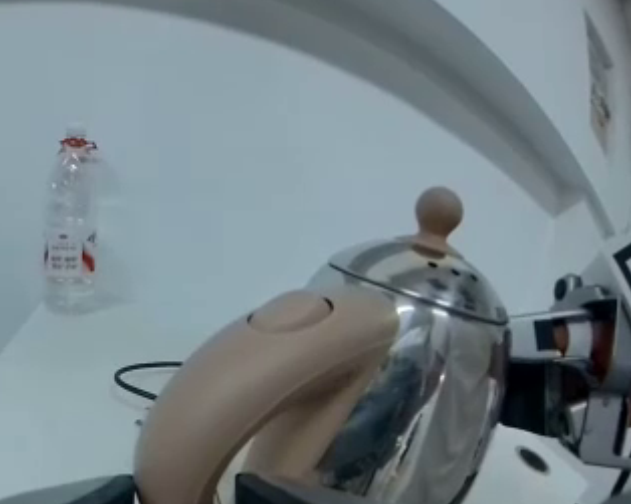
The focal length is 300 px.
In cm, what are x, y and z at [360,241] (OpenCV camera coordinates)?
(10.5, -2.4, 75.6)

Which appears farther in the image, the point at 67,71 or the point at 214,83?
the point at 214,83

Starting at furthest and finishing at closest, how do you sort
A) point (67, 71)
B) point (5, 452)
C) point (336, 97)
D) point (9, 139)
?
point (336, 97), point (67, 71), point (9, 139), point (5, 452)

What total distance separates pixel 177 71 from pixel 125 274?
1.248ft

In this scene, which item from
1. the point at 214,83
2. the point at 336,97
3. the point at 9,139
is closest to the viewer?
the point at 9,139

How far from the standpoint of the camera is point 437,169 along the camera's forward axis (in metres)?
0.848

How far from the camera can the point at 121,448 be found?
0.574ft

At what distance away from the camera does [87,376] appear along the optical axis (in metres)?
0.243

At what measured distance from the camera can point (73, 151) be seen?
372 millimetres

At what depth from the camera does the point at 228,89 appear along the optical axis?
0.536m

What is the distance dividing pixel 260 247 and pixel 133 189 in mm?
270

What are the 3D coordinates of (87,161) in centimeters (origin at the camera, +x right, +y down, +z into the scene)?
(-35.3, -17.5, 41.3)

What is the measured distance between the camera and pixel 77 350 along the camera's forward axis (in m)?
0.282

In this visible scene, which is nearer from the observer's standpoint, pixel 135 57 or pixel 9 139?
pixel 9 139

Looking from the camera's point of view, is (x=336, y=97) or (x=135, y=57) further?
(x=336, y=97)

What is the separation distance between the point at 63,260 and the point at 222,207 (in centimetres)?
30.1

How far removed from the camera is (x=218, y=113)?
1.752ft

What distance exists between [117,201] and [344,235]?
481 mm

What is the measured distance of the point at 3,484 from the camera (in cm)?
8.7

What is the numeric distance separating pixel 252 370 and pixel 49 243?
451 mm

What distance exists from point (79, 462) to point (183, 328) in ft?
1.042

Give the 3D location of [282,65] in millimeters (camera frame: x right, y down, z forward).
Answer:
(-40, -362, 584)

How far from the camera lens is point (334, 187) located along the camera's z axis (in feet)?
2.260
